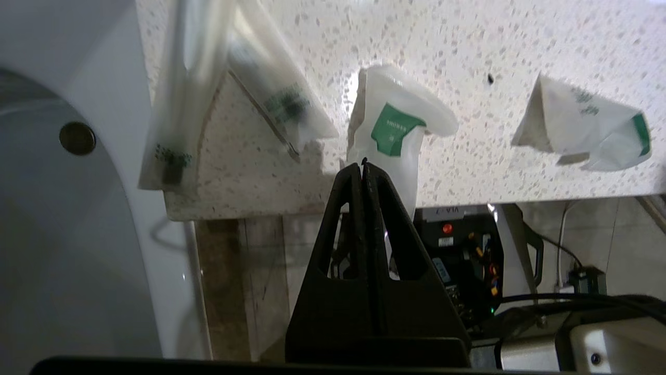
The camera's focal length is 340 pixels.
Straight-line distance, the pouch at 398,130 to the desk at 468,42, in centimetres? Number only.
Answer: 8.5
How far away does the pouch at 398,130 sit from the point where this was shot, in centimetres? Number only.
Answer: 19.3
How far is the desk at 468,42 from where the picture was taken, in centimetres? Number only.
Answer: 22.0
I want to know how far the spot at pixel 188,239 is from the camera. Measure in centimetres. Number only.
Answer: 51.3
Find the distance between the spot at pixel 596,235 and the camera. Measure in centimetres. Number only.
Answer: 117.0
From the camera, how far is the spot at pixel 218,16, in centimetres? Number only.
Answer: 19.2
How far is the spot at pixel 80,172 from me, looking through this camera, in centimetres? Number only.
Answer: 90.5
